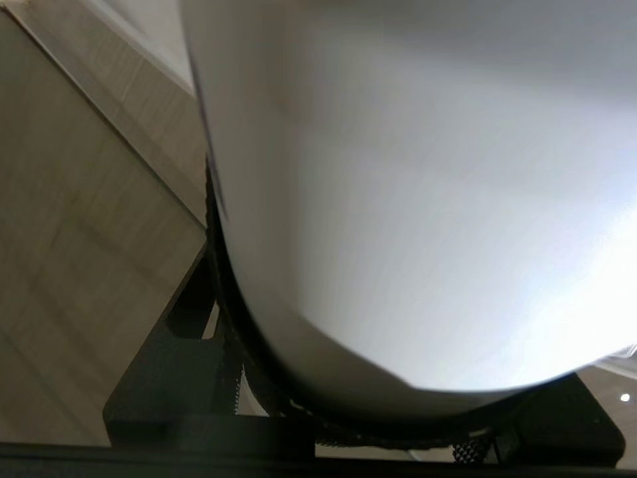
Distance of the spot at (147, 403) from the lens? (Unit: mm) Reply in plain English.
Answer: From the look of it, the spot at (147, 403) is 68 mm from the camera.
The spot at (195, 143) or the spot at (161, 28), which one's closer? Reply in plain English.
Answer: From the camera's viewpoint, the closer of the spot at (161, 28) and the spot at (195, 143) is the spot at (161, 28).
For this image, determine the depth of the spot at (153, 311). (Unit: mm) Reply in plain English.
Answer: Looking through the camera, the spot at (153, 311) is about 799 mm away.
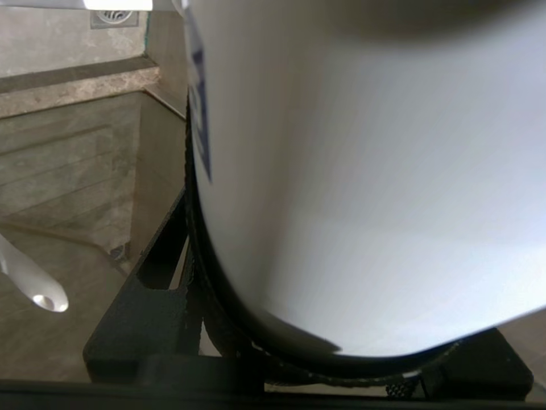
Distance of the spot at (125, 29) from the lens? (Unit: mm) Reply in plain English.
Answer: From the look of it, the spot at (125, 29) is 712 mm from the camera.
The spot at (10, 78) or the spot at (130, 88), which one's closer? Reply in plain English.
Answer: From the camera's viewpoint, the closer of the spot at (130, 88) and the spot at (10, 78) is the spot at (10, 78).
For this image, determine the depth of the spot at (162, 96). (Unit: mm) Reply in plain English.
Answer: Looking through the camera, the spot at (162, 96) is about 743 mm away.
